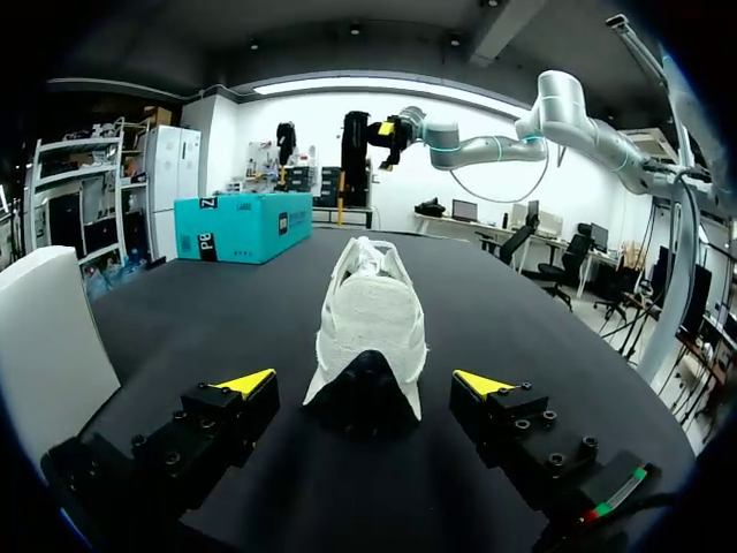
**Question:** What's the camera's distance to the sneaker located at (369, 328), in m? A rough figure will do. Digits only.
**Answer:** 0.14

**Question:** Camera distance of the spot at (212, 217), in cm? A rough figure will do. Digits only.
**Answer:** 47

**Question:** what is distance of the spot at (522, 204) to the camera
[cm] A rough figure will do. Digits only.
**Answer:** 297

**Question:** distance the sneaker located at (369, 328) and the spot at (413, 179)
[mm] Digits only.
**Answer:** 3327

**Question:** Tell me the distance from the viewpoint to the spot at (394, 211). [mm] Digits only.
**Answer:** 3238

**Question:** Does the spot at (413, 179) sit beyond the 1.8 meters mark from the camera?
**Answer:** yep

